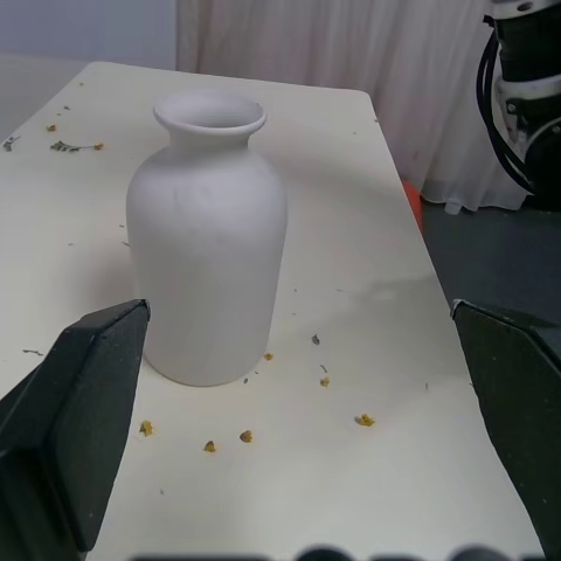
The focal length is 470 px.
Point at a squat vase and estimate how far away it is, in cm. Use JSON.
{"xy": [209, 256], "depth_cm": 19.2}
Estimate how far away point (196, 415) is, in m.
0.228
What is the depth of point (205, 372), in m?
0.233
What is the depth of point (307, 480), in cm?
20.9
